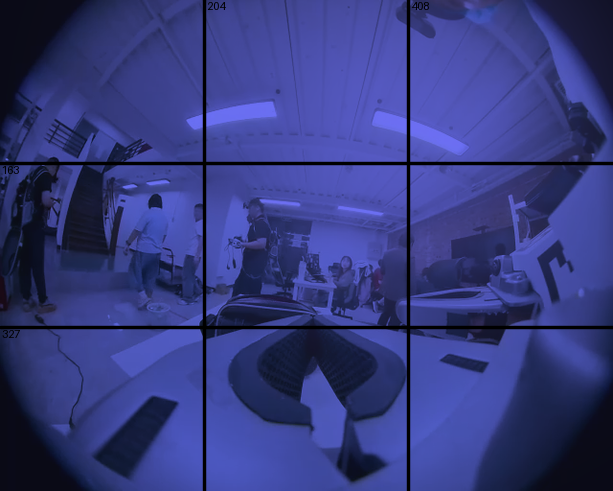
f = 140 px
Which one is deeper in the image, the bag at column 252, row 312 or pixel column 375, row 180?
That would be pixel column 375, row 180.
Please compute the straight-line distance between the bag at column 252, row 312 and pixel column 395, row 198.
approx 3.77 metres
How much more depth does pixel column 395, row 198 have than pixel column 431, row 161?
Estimated 1.37 metres.
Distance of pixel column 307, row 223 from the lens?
About 4.63 metres.
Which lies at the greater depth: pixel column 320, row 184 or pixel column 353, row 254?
I think pixel column 353, row 254.
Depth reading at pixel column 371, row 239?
It's roughly 4.61 metres from the lens.
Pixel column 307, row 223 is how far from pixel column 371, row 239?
Roughly 2.17 metres in a straight line.
